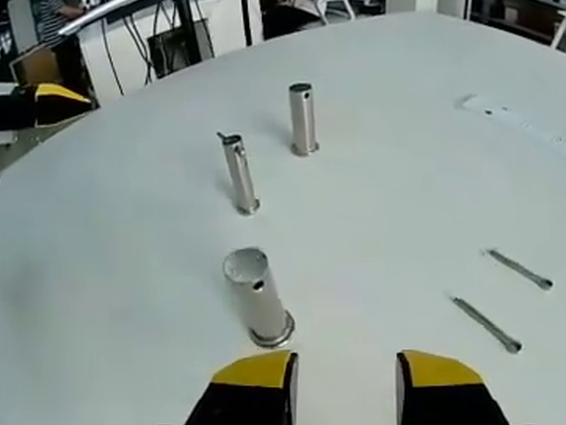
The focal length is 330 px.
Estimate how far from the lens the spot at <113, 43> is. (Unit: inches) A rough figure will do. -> About 63 inches.
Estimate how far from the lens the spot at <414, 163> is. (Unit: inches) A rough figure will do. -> About 11 inches.
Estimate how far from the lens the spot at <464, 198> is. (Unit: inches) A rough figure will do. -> About 9 inches.
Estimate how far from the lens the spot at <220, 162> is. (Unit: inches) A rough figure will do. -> About 12 inches.
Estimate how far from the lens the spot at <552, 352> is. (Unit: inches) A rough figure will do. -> About 5 inches.
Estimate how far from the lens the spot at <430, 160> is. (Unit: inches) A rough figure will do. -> About 11 inches.
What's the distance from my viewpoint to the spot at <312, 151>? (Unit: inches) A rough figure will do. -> About 12 inches.
